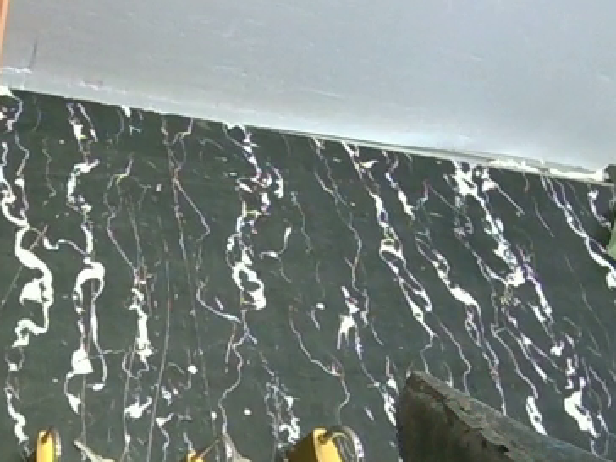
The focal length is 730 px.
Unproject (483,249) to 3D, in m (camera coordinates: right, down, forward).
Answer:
(0.167, 0.020, 0.751)

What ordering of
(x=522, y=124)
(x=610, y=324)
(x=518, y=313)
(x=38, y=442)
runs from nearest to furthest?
(x=38, y=442)
(x=518, y=313)
(x=610, y=324)
(x=522, y=124)

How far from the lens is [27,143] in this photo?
56.0 cm

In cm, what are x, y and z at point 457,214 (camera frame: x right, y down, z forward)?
(14.5, -1.5, 76.8)

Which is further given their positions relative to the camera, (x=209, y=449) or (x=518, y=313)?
(x=518, y=313)

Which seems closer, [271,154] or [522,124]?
[271,154]

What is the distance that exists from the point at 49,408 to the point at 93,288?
10.1cm

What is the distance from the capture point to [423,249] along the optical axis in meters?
0.708

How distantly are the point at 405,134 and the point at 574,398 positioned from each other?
30.4cm

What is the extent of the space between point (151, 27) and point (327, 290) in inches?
10.33

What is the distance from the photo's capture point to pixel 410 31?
0.701m

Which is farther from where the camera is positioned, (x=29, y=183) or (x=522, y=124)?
(x=522, y=124)

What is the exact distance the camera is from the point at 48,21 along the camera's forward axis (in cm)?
57.4

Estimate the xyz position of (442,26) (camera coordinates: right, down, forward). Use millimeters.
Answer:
(117, -184, 707)

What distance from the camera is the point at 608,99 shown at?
0.859 metres

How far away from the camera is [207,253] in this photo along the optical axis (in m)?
0.579

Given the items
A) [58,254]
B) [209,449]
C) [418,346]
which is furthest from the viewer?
[418,346]

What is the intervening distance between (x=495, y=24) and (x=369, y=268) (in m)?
0.258

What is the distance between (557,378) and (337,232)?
0.773 ft

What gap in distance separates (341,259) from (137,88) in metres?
0.234

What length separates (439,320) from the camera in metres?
0.659

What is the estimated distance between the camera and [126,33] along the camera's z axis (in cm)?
60.6

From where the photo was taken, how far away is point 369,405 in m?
0.565
